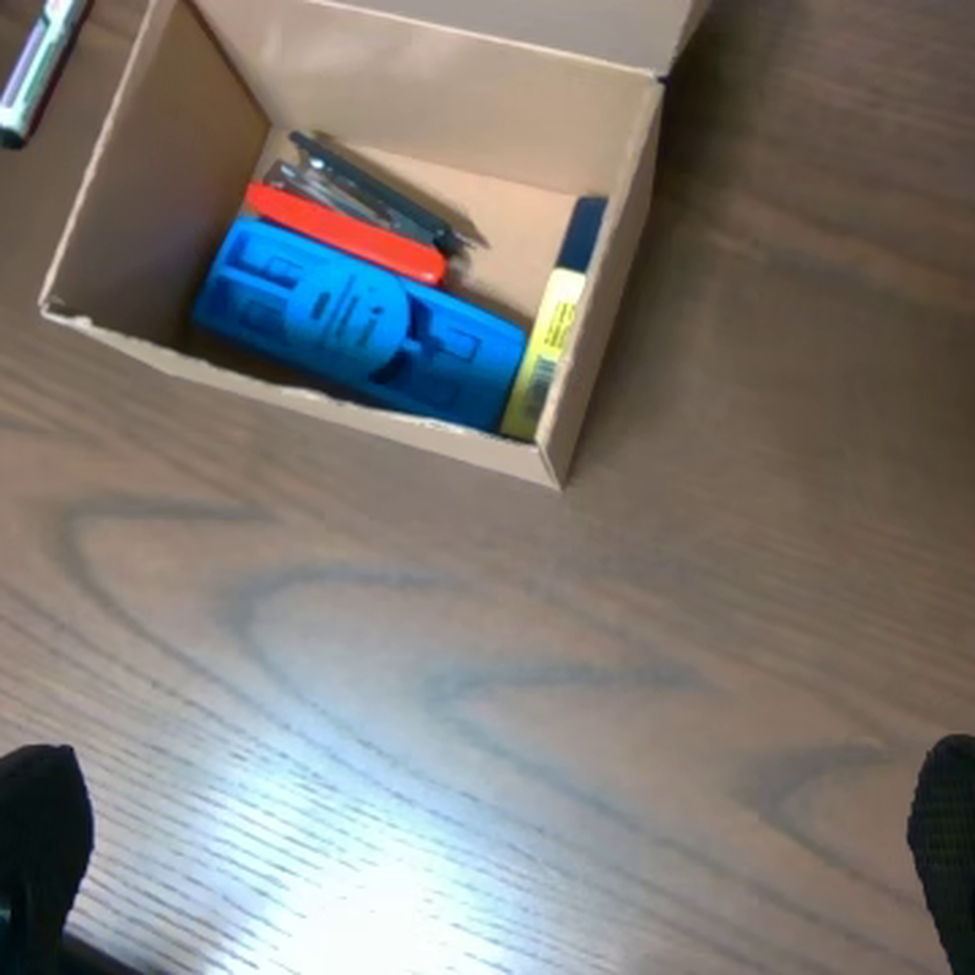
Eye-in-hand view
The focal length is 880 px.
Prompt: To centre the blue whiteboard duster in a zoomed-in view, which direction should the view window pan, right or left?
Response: left

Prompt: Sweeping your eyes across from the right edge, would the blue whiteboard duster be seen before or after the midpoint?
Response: after

